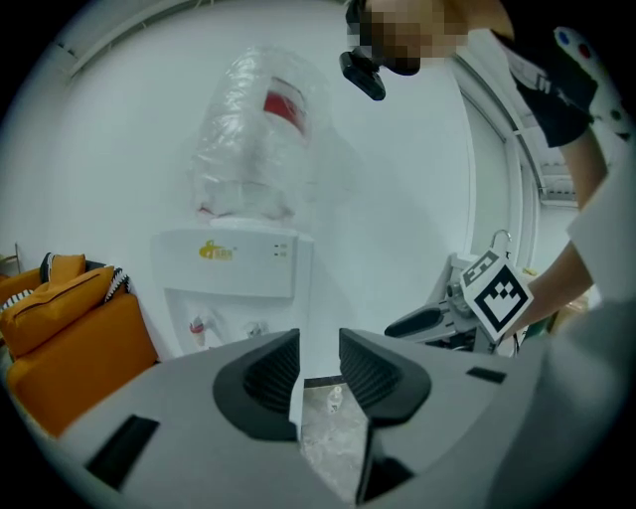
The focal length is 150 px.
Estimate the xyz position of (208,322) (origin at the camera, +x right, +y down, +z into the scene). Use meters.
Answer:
(-0.224, 0.139, 0.250)

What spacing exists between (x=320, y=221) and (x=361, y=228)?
0.15m

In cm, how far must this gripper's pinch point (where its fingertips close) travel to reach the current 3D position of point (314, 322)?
50.5

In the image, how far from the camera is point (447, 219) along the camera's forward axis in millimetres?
613

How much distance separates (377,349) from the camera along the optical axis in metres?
0.07

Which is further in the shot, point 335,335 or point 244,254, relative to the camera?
point 335,335

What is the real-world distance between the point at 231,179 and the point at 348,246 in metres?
0.42

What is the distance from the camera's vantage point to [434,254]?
2.059ft

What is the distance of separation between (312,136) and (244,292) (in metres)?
0.53

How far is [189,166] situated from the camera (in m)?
0.26

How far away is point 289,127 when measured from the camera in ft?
0.77

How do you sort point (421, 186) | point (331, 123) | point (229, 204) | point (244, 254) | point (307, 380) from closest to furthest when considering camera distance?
point (244, 254)
point (229, 204)
point (331, 123)
point (421, 186)
point (307, 380)

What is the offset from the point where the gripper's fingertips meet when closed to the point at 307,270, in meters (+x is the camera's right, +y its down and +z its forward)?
(-0.024, -0.028, 0.116)

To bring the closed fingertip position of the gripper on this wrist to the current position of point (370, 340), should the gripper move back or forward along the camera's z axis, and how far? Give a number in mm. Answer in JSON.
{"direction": "back", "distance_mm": 24}

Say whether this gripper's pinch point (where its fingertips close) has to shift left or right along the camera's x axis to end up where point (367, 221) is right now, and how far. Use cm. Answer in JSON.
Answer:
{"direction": "right", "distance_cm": 17.4}

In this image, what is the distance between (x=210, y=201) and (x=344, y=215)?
1.327 feet

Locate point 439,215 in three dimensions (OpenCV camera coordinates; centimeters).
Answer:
(59.0, -19.1, 59.8)

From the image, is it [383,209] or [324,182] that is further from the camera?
[383,209]

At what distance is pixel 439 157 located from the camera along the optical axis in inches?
21.72

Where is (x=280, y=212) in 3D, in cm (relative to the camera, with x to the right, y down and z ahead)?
(-7.6, -8.6, 29.3)

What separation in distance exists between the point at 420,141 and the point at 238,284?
0.89 meters

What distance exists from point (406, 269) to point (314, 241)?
433mm

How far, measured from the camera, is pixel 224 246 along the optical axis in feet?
0.65

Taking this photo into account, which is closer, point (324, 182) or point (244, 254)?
point (244, 254)

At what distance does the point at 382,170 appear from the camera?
510 millimetres

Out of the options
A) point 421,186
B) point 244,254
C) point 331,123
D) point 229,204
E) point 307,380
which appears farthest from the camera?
point 307,380

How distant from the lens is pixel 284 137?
0.24m
